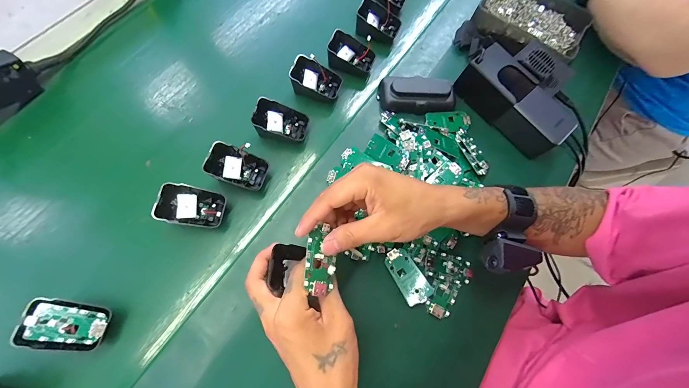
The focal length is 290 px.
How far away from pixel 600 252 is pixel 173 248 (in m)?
0.500

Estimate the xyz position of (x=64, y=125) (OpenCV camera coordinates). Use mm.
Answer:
(-421, -103, 437)

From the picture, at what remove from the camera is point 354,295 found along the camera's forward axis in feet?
1.155

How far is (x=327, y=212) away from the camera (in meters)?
0.251

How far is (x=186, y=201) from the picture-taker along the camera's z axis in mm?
337

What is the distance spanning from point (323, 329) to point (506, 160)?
34.4 cm

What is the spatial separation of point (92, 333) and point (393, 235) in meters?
0.310

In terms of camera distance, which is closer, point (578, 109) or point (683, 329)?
point (683, 329)

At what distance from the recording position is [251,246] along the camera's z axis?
336 millimetres

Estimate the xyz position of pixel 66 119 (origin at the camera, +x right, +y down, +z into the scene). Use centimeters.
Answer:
(-42.2, -11.3, 44.0)

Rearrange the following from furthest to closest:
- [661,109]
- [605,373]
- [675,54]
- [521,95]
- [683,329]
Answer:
[661,109] > [675,54] > [521,95] > [605,373] > [683,329]

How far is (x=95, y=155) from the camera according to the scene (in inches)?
17.81

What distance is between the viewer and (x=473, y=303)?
0.335 metres

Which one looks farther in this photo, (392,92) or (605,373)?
(392,92)

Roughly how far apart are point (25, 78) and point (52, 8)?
0.570ft

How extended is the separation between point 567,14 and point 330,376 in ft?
2.044

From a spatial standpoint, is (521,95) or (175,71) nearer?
(521,95)

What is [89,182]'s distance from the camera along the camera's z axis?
43.2cm

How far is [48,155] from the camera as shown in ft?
1.356

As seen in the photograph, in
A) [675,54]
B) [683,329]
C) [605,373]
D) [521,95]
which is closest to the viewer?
[683,329]

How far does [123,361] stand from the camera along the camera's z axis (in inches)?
12.07

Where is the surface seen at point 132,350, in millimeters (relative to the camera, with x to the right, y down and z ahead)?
(-228, 169, 312)

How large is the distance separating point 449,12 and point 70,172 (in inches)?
25.18
